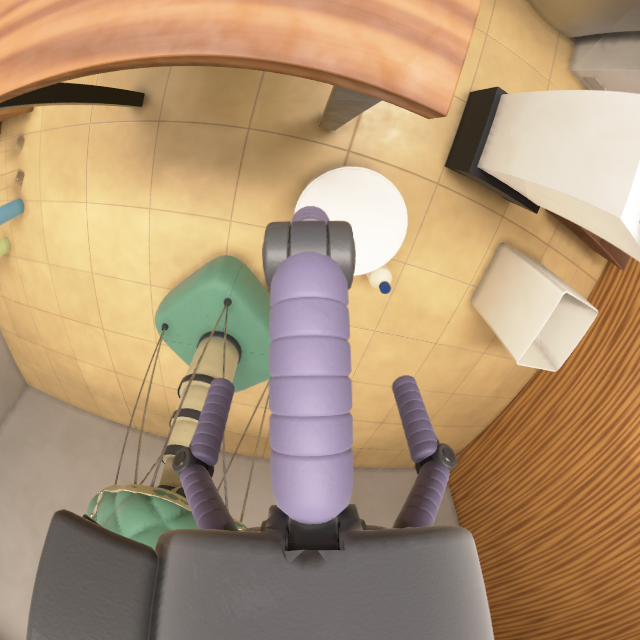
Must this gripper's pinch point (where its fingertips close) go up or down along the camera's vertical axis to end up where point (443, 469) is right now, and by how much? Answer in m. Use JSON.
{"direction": "down", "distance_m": 0.052}

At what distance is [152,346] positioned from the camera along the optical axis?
1260mm

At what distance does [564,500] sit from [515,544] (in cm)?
49.6

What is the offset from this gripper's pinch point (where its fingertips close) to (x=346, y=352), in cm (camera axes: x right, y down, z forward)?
(0.8, -0.6, -8.8)

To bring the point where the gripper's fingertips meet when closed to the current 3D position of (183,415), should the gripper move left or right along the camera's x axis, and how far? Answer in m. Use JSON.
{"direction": "left", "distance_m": 0.368}

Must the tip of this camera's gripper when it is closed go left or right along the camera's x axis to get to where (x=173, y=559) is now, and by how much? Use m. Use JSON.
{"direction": "left", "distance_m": 0.022}

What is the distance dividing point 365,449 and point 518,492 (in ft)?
3.889

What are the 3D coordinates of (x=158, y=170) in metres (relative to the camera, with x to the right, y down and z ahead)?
(-0.582, -0.539, 0.796)

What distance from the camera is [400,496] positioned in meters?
1.888

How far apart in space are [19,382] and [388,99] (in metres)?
3.049

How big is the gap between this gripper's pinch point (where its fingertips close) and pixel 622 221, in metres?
0.546

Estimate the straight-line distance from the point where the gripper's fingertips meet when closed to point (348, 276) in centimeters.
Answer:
8.6

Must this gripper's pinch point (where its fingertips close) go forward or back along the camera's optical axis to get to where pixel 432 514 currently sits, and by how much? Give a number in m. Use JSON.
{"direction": "back", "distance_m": 0.053}

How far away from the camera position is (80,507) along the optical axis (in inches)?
42.14

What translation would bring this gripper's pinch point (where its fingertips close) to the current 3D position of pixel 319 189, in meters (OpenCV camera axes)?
(0.002, -0.356, 0.555)

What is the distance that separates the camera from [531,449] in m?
1.353

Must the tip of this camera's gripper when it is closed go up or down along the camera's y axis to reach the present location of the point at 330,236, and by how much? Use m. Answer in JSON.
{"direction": "up", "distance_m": 0.026}

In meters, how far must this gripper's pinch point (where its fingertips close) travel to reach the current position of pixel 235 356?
0.886

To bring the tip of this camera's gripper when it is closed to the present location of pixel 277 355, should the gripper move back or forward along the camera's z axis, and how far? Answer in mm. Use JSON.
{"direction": "back", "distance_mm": 90}

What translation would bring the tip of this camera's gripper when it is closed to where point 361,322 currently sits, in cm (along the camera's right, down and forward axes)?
(18.4, -0.1, 108.0)
